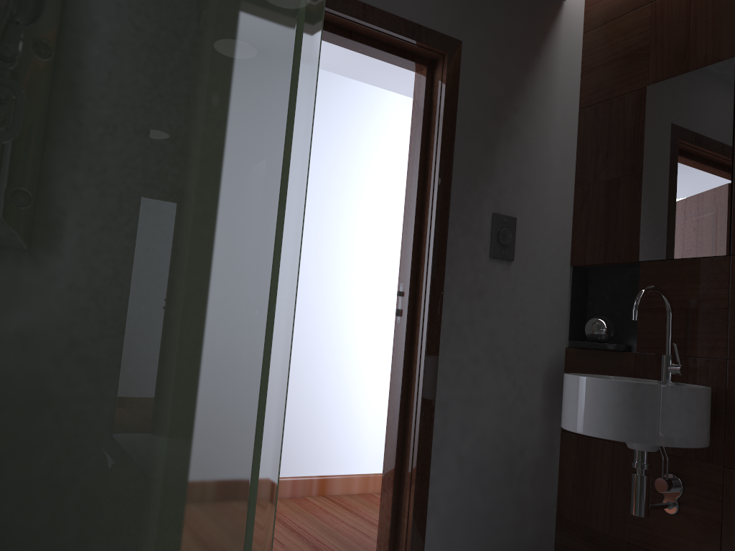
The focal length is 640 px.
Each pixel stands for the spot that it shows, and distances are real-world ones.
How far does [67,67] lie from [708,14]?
2.05m

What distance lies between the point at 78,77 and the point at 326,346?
2.88m

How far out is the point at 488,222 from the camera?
229cm

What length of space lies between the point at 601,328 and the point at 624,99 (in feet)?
2.82

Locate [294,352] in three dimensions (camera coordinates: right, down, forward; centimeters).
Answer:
(-41, 44, 360)

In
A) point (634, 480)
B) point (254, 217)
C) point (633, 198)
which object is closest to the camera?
point (254, 217)

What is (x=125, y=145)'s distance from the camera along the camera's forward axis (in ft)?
3.13

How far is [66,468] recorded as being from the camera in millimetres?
896

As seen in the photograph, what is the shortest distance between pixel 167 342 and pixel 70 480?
231 mm

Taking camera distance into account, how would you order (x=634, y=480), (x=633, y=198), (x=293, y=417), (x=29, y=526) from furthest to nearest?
(x=293, y=417) > (x=633, y=198) > (x=634, y=480) > (x=29, y=526)

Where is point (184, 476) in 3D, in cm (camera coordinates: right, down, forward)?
(-28, 31, 98)

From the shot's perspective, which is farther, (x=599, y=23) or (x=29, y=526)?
(x=599, y=23)

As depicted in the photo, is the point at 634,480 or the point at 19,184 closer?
the point at 19,184

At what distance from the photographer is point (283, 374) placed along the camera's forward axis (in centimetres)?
107

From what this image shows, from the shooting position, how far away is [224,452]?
1.01 m

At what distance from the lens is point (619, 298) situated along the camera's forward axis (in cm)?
242

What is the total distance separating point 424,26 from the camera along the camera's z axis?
7.14ft

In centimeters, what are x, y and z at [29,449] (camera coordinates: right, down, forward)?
(-47, 24, 87)

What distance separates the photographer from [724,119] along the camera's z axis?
2.02 metres

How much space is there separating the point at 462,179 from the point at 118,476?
1.61 metres

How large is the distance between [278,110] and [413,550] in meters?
1.57

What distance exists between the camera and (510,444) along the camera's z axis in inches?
90.7

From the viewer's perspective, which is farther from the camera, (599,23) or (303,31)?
(599,23)
